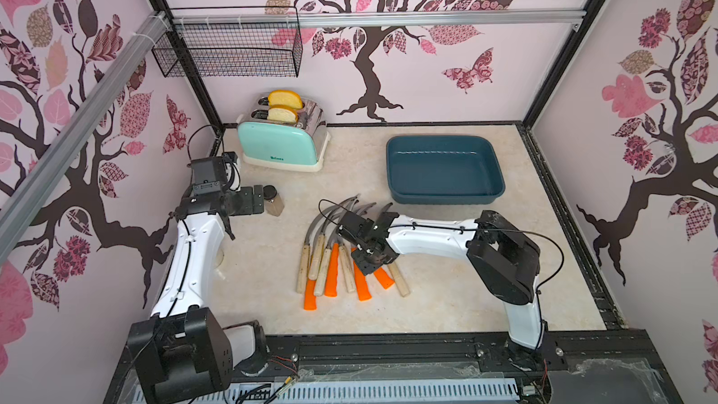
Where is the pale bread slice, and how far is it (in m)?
(276, 113), 1.004 m
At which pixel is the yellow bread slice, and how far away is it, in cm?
(286, 98), 102.7 cm
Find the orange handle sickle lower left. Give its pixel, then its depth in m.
(310, 296), 0.835 m
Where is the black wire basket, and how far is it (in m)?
(187, 51), 0.994 m
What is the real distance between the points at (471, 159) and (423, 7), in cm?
51.5
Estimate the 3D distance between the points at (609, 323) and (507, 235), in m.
0.579
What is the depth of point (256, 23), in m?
0.929
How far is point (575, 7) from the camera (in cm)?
95.5
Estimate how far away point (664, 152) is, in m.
0.726
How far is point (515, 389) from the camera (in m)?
0.718
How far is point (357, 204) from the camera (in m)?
1.020
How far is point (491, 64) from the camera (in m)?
1.097
